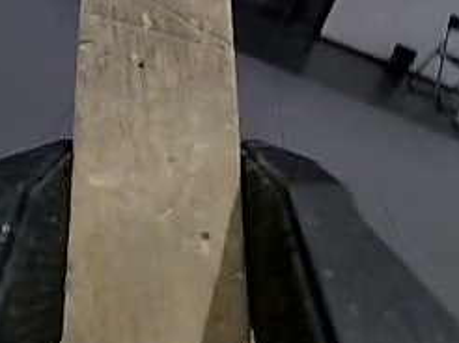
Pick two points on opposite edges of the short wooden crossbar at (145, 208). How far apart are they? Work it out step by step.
Real size: about 2.7 cm
Opposite edges: (69, 208), (241, 208)
Size in pixels = 241 - 69 = 172 px
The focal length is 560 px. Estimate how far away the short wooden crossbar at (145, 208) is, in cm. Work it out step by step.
Distance = focal length * real size / size in pixels = 560 * 2.7 / 172 = 8.8 cm
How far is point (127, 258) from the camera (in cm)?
8.6
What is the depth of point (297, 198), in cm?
7.5
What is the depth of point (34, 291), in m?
0.072
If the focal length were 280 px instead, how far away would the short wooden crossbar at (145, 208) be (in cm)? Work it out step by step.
Distance = focal length * real size / size in pixels = 280 * 2.7 / 172 = 4.4 cm
